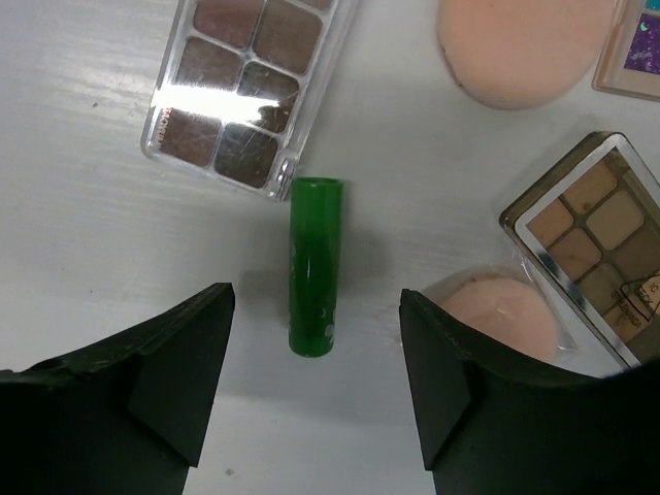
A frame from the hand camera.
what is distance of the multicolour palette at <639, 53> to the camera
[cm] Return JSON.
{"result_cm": 14.3}
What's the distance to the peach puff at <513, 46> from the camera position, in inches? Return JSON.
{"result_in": 5.5}
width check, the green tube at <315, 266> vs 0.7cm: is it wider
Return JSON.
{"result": true}
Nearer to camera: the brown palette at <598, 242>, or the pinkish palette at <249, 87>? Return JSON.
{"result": "pinkish palette"}
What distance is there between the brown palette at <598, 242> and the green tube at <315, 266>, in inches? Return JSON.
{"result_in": 4.5}
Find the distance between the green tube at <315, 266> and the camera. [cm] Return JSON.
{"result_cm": 14.5}
